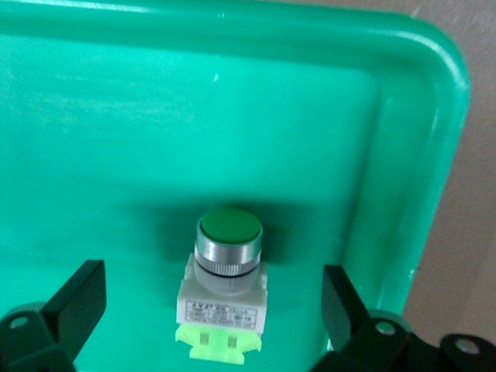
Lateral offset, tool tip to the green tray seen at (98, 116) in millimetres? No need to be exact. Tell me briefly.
Should be 48 mm to the left.
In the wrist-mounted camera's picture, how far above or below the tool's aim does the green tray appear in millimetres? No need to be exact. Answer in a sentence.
Offset is 75 mm up.
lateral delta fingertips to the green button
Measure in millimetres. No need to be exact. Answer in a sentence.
I'd say 6 mm to the right.
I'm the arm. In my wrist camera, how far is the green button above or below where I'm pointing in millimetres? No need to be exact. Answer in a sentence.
Offset is 31 mm up.
